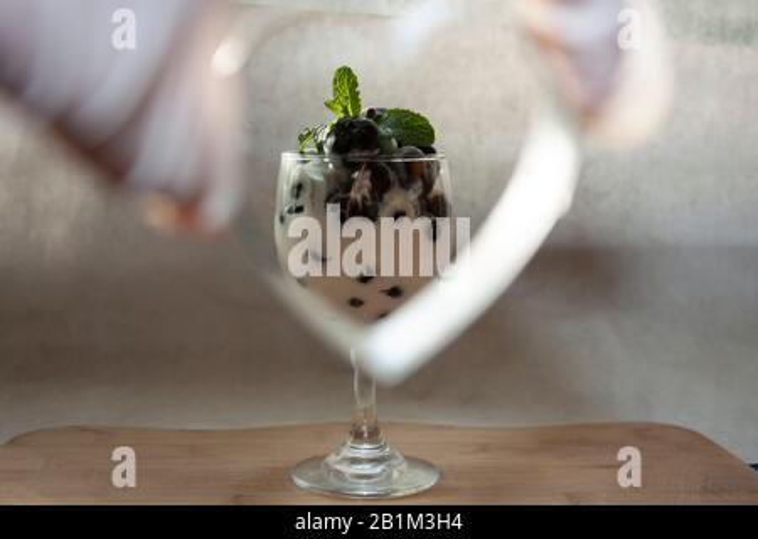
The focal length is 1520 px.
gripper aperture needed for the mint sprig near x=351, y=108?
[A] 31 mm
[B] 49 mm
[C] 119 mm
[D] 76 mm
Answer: [B] 49 mm
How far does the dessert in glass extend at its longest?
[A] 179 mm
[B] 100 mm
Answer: [A] 179 mm
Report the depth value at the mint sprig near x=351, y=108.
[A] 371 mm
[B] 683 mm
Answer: [B] 683 mm
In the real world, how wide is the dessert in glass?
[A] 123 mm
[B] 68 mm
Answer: [B] 68 mm
